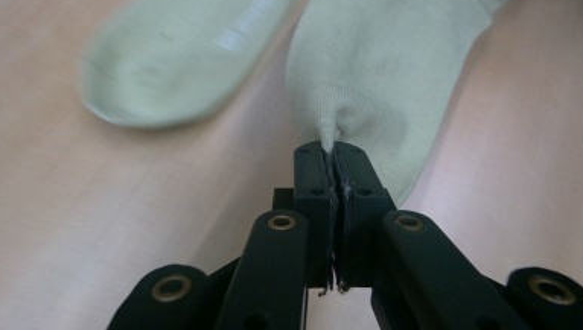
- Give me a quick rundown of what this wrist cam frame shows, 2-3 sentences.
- A black two-jaw gripper reaches in from the bottom of the frame over a light wood-look surface. Two pale greenish socks lie on it, one in front of the jaws and the other off to the upper left. The left one has some faint light lettering on it.
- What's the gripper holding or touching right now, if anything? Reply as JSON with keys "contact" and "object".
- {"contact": true, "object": "pale green sock"}
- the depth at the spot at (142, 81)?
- Approx. 0.173 meters
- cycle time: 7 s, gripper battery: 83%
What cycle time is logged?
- 7 s
